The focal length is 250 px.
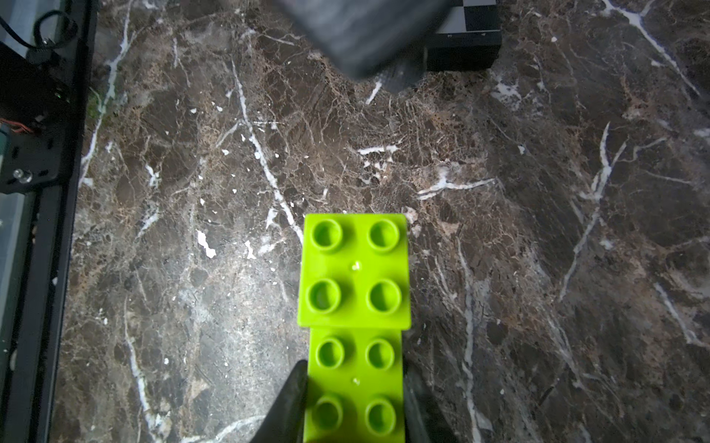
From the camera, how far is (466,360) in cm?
19.2

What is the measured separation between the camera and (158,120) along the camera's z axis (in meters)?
0.282

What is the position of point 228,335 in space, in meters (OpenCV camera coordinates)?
(-0.106, 0.085, 0.212)

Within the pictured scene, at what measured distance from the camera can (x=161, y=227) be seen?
24.5 cm

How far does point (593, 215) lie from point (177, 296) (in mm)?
373

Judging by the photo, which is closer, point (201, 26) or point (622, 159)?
point (622, 159)

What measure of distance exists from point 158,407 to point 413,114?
335 millimetres

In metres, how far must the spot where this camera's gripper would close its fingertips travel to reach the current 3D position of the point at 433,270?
0.137

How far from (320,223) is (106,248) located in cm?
28.9

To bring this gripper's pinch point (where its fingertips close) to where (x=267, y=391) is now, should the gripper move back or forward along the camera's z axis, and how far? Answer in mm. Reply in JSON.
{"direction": "forward", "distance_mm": 103}

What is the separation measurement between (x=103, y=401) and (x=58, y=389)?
0.045 m

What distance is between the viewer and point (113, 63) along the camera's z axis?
12.33 inches

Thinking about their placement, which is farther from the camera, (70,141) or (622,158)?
(70,141)

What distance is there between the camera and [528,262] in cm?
20.8

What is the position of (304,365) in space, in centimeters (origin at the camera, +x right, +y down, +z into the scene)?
(-1.7, 4.5, 8.8)

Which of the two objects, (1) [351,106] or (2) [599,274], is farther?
(1) [351,106]

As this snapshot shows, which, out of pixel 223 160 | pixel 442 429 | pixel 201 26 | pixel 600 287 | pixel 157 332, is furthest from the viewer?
pixel 201 26

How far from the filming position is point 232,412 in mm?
196

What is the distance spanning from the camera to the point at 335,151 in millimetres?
252

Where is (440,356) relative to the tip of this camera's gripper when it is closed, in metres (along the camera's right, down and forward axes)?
(0.069, 0.043, 0.099)

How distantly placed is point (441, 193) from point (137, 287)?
11.59 inches

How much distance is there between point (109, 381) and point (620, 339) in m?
0.412

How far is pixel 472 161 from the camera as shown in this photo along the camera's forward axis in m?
0.236

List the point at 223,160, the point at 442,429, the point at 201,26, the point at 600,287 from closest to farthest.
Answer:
the point at 442,429 → the point at 600,287 → the point at 223,160 → the point at 201,26

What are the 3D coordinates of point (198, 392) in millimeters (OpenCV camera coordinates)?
(-126, 125, 202)

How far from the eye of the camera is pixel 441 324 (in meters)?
0.201

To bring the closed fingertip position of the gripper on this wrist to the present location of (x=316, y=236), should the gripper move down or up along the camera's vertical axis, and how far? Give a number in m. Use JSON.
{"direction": "up", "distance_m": 0.048}
